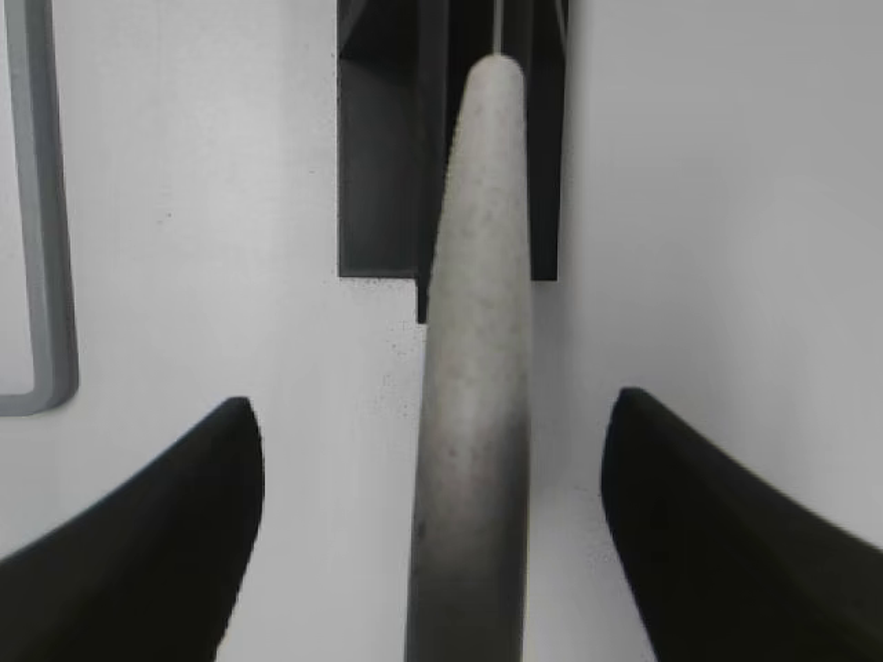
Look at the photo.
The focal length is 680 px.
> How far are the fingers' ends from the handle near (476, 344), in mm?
Approximately 30 mm
